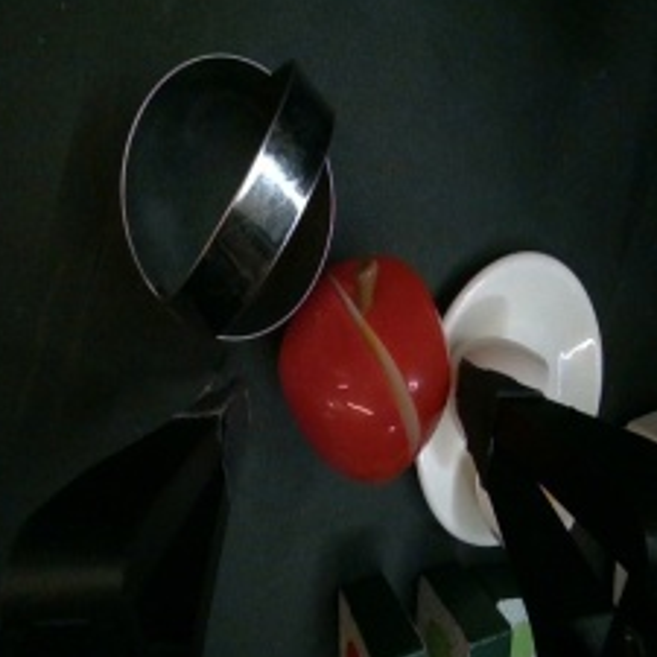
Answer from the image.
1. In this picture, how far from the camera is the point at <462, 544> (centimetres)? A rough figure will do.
21
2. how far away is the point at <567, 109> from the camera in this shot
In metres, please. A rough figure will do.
0.20
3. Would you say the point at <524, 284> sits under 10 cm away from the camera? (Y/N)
N
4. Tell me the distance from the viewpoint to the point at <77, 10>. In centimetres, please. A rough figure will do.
13
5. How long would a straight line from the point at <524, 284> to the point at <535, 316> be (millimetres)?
15
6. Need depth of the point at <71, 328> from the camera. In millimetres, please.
142
